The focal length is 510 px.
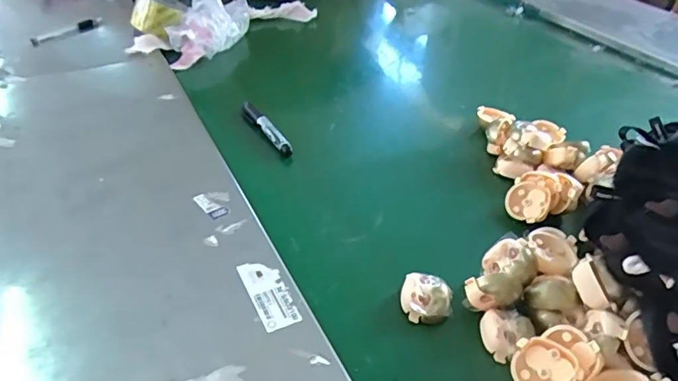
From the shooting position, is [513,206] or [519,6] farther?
[519,6]

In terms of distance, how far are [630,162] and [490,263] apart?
0.150 m

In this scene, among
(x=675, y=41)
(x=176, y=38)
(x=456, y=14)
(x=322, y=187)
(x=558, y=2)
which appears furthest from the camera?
(x=456, y=14)

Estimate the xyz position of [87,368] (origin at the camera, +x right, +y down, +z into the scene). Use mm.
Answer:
(-187, 133, 377)

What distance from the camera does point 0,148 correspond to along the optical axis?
58.8cm

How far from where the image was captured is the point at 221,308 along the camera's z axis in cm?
43.1

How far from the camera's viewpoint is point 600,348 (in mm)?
410

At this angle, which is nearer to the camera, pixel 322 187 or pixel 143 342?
pixel 143 342

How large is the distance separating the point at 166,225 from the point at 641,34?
994 mm

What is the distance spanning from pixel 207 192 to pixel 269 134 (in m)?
0.149

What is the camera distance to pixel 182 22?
84.4 centimetres

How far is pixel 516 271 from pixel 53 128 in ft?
1.819

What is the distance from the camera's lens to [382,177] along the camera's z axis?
0.642 metres

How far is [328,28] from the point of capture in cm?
113.0

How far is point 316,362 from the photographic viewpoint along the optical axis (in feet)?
1.282

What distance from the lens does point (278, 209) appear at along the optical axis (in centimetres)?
66.2

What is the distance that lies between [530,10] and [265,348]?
100.9cm

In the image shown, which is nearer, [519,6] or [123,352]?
[123,352]

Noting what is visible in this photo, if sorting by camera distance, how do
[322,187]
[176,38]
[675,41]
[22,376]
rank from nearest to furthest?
[22,376], [322,187], [176,38], [675,41]

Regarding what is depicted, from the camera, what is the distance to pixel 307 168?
2.126ft

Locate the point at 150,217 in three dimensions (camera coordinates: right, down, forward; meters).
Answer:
(-0.189, 0.027, 0.508)

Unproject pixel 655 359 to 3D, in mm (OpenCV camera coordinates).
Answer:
(247, 132, 395)

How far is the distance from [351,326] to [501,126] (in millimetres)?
352
